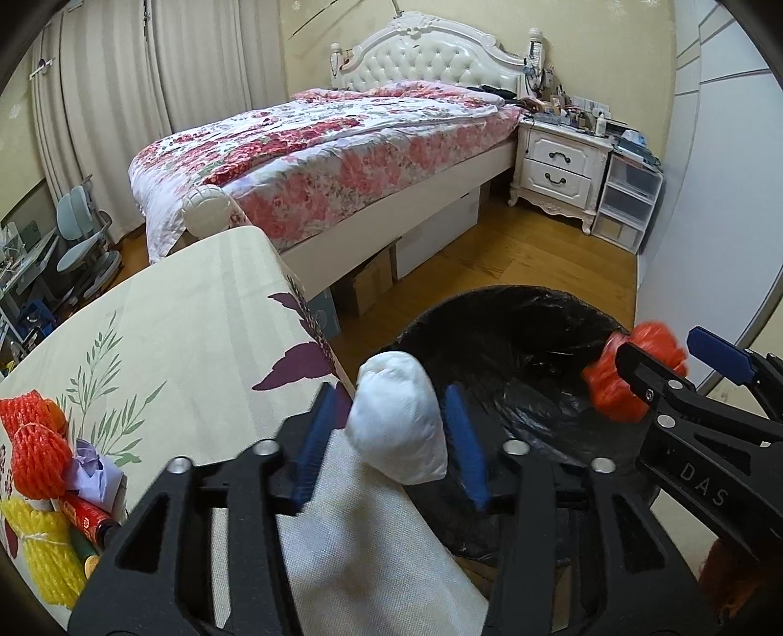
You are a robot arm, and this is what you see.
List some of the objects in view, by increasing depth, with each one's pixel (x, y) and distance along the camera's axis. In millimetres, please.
- black trash bin: [518, 354]; 332 mm
- cardboard box: [322, 306]; 884 mm
- cardboard box: [357, 291]; 973 mm
- white storage box: [421, 243]; 1182 mm
- white storage box: [627, 237]; 1288 mm
- white nightstand: [559, 170]; 1317 mm
- white bed: [463, 69]; 1515 mm

